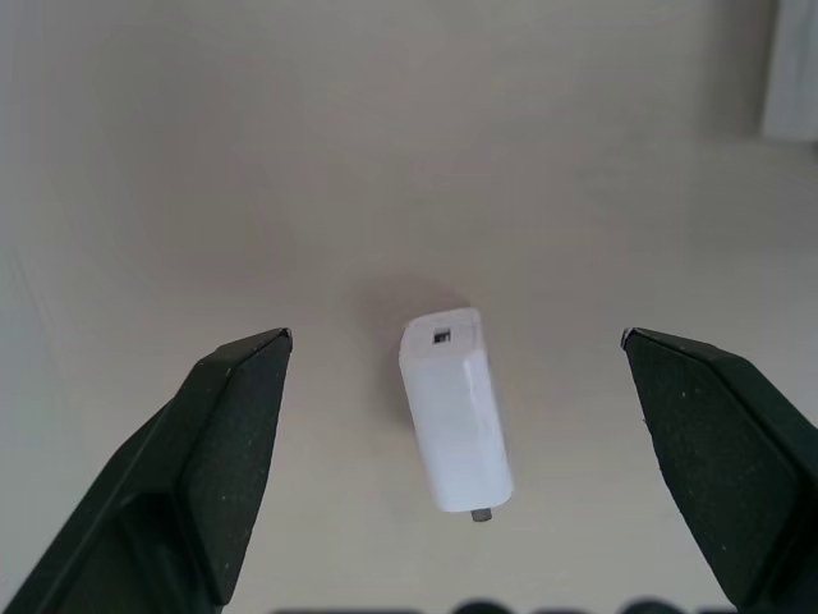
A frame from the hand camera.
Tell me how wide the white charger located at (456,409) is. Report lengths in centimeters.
~2.3 cm
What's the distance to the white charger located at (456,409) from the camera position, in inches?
~5.2 in
